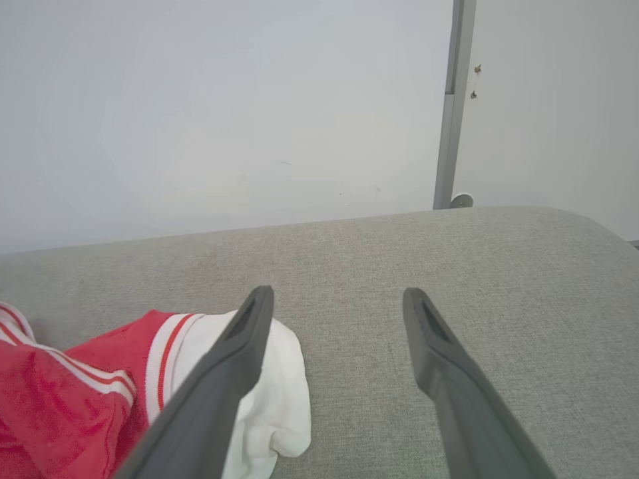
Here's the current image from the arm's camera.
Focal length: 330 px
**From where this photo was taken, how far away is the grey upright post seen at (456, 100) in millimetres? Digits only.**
521

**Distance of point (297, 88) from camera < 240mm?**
no

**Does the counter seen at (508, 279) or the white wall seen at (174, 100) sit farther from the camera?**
white wall

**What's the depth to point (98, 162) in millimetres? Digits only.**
519

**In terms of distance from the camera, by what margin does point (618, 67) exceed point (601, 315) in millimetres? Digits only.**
267

